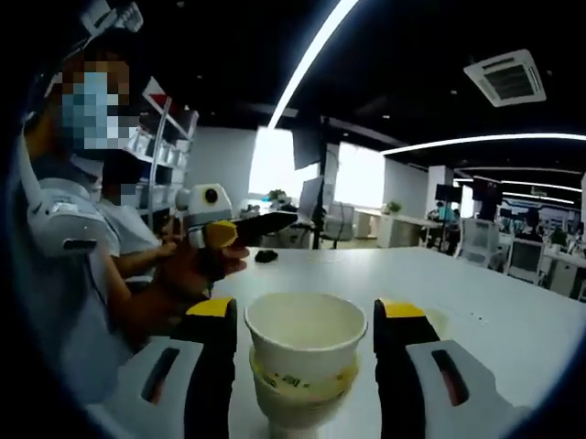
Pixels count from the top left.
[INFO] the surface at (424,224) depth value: 3.261 m.
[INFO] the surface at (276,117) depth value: 3.753 m.
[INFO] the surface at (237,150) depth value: 4.729 m.
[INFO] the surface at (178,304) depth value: 0.257 m.
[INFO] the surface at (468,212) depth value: 4.991 m.
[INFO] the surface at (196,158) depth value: 4.435 m.
